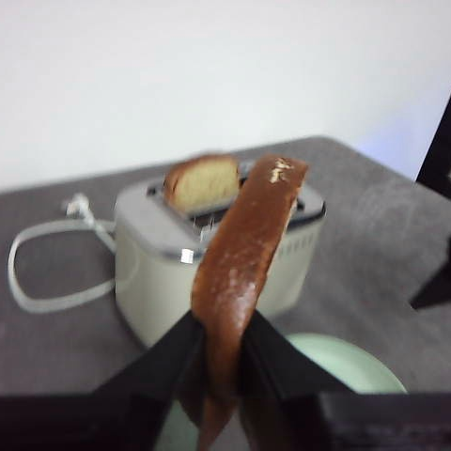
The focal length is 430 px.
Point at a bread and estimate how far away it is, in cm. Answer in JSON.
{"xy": [230, 276], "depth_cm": 10.4}
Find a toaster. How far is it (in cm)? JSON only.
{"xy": [162, 241], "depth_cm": 43.2}
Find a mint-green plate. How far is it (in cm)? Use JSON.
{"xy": [345, 361], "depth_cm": 54.4}
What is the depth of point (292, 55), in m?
1.036
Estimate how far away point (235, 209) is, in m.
0.117
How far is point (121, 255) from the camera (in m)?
0.504
